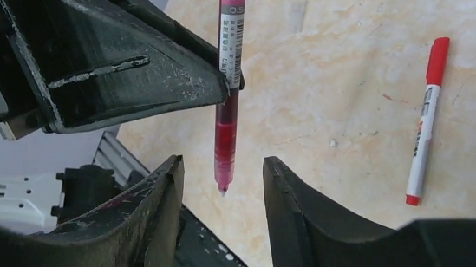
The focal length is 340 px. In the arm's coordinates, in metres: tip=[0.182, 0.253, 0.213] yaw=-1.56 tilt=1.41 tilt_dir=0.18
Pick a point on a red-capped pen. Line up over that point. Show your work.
Red-capped pen: at (440, 49)
Spot straight below the gripper: (406, 221)
Gap right in the picture ≈ 0.064 m
Gap up in the picture ≈ 0.128 m
Picture right, in the arm's axes = (cos(yaw), sin(yaw)) = (cos(-1.56), sin(-1.56)) = (0.011, -1.000)
Picture up, in the arm's axes = (-sin(yaw), cos(yaw)) = (1.000, 0.011)
Move = gap right × picture right + gap up × picture up = 0.064 × (0.011, -1.000) + 0.128 × (1.000, 0.011) = (0.129, -0.063) m
Target = tip + move = (0.182, 0.253) + (0.129, -0.063) = (0.311, 0.190) m
Distance to move = √(0.129² + (-0.063)²) = 0.144 m
Lined up before moving (within 0.02 m)? 0.144 ≥ 0.02, so no
